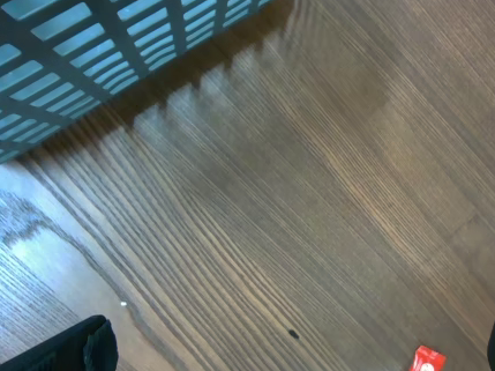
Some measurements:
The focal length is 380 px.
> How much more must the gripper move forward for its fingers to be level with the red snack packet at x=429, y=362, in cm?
About 22.5cm
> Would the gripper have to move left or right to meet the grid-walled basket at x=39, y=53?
Left
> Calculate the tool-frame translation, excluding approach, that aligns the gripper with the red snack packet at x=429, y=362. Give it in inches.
Right 5.6in; down 10.6in
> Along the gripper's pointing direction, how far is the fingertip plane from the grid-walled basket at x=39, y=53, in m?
About 0.122m
